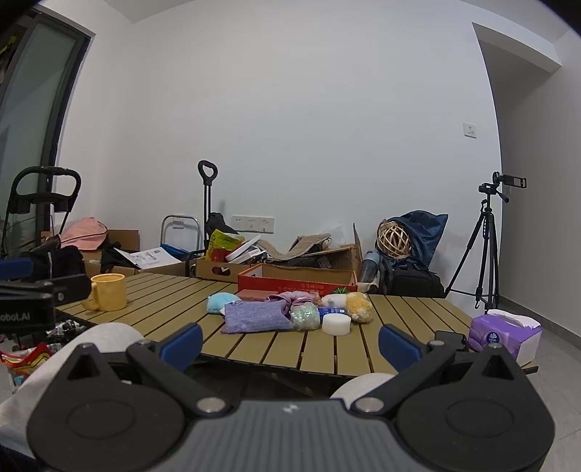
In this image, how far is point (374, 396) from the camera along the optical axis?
6.0 centimetres

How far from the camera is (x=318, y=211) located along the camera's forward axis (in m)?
1.479

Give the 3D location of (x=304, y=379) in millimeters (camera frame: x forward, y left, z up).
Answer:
(397, -20, -183)

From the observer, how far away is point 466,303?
4.541ft

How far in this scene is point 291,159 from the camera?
4.819ft

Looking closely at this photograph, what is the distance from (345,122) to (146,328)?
1437 millimetres

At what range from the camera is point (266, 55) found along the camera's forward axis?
4.597 feet

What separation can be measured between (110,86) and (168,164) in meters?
1.226

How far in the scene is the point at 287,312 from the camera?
626 mm

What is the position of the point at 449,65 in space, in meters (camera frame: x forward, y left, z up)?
(1.197, -1.050, 1.314)

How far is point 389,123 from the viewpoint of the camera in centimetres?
134.3

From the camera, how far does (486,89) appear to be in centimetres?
116.8

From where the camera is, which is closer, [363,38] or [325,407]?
[325,407]

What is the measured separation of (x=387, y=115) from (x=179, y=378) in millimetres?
1663

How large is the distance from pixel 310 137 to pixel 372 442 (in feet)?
5.201

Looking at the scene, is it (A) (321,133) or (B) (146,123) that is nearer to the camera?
(A) (321,133)

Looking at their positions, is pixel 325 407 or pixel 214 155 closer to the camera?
pixel 325 407

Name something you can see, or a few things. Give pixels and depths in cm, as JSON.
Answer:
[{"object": "purple cloth pouch", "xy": [254, 316], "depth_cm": 54.4}]
